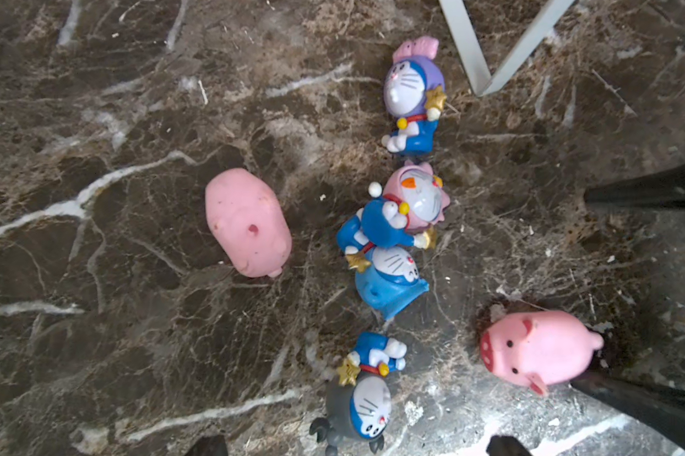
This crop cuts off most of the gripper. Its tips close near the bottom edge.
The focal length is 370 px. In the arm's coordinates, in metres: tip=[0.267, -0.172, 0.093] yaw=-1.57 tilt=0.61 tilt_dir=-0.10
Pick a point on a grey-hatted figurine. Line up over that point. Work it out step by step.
Grey-hatted figurine: pixel (358, 394)
Spot straight below the gripper: (347, 393)
Gap right in the image ≈ 0.005 m
Gap up in the image ≈ -0.001 m
Image right, in the arm's axes = (cos(yaw), sin(yaw)) = (cos(-1.57), sin(-1.57)) = (0.001, -1.000)
Image up, in the arm's axes = (-sin(yaw), cos(yaw)) = (1.000, 0.001)
Move = gap right × image right + gap up × image up = 0.005 × (0.001, -1.000) + (-0.001) × (1.000, 0.001) = (-0.001, -0.005) m
Goal = tip + move = (0.267, -0.172) + (-0.001, -0.005) = (0.266, -0.177) m
Distance to move = √((-0.001)² + (-0.005)²) = 0.005 m
Already lined up (within 0.02 m)? 0.005 < 0.02, so yes
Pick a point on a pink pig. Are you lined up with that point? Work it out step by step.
Pink pig: pixel (244, 213)
Spot straight below the gripper: (347, 393)
Gap right in the image ≈ -0.044 m
Gap up in the image ≈ 0.070 m
Image right, in the arm's axes = (cos(yaw), sin(yaw)) = (cos(-1.57), sin(-1.57)) = (0.001, -1.000)
Image up, in the arm's axes = (-sin(yaw), cos(yaw)) = (1.000, 0.001)
Move = gap right × image right + gap up × image up = -0.044 × (0.001, -1.000) + 0.070 × (1.000, 0.001) = (0.070, 0.044) m
Goal = tip + move = (0.267, -0.172) + (0.070, 0.044) = (0.337, -0.128) m
Distance to move = √(0.070² + 0.044²) = 0.083 m
Lined up (within 0.02 m)? 0.083 ≥ 0.02, so no
